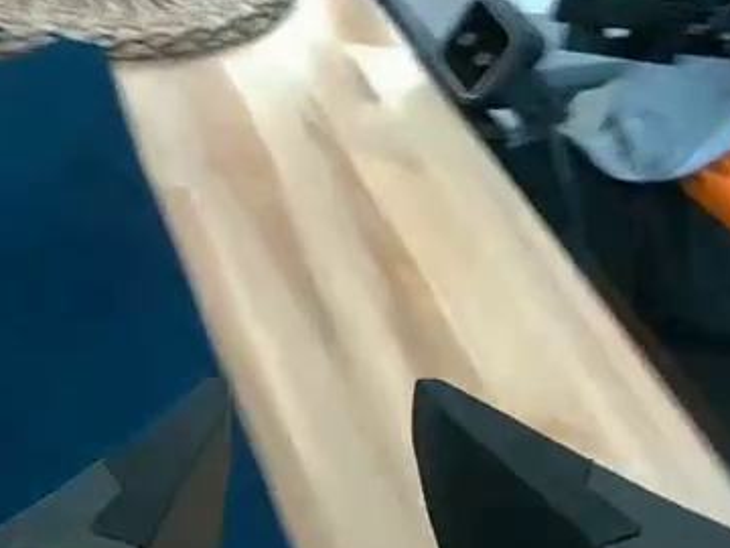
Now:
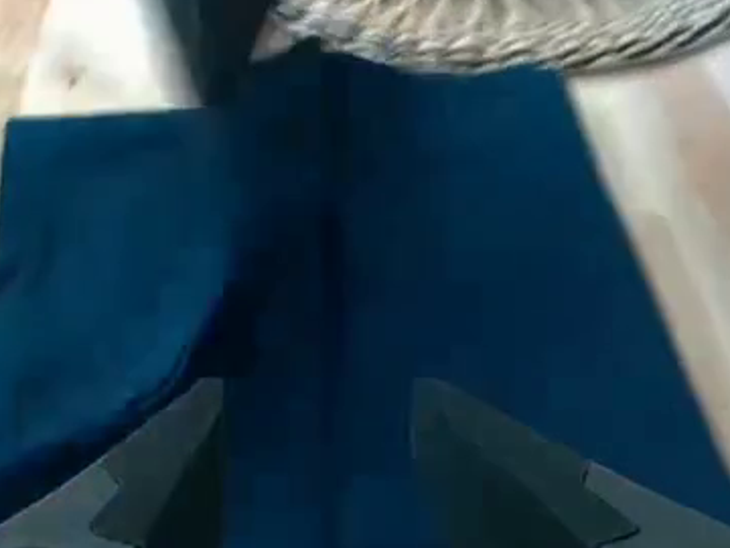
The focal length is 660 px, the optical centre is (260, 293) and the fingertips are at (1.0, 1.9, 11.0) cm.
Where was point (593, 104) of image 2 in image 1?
[125, 86]
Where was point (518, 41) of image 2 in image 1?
[47, 23]
